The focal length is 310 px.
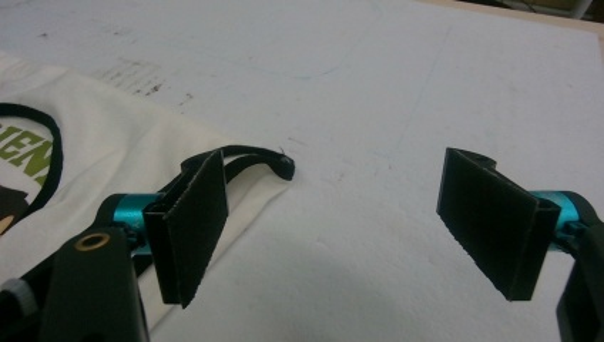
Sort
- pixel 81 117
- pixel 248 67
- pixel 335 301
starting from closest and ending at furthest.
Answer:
pixel 335 301, pixel 81 117, pixel 248 67

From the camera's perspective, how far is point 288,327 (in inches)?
5.09

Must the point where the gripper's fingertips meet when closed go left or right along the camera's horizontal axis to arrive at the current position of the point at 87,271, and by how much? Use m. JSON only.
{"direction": "left", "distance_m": 0.048}

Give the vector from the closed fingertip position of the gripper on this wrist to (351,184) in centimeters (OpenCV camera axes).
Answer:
(2.0, -0.1, 6.7)

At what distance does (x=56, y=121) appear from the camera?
214 millimetres

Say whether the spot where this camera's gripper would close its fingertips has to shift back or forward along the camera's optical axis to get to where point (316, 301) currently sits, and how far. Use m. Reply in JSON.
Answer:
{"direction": "forward", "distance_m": 0.024}

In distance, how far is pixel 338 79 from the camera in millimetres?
251

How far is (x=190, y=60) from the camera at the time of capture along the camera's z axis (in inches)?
10.63

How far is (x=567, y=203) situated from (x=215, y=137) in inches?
7.01

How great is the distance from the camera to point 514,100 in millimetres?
230

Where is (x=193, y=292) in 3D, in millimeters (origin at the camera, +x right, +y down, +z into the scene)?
(-28, 32, 80)

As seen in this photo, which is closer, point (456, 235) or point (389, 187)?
point (456, 235)

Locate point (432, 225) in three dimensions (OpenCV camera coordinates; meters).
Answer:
(0.069, 0.028, 0.161)

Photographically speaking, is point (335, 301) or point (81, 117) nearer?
point (335, 301)

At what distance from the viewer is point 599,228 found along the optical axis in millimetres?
68

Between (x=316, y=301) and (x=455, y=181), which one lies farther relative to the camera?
(x=316, y=301)

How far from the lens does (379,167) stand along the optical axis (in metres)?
0.187

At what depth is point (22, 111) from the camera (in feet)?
0.712

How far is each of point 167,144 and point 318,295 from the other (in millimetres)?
134

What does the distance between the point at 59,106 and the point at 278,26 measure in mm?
203

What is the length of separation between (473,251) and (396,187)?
91mm

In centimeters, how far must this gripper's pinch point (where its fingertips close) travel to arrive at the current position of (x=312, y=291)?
5.3

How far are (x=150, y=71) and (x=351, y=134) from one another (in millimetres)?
179

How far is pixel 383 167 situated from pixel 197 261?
0.437 ft

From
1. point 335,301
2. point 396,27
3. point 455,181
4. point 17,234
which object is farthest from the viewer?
point 396,27

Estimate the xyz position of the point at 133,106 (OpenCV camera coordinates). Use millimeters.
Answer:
(-122, -48, 224)

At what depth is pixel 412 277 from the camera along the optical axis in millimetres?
143
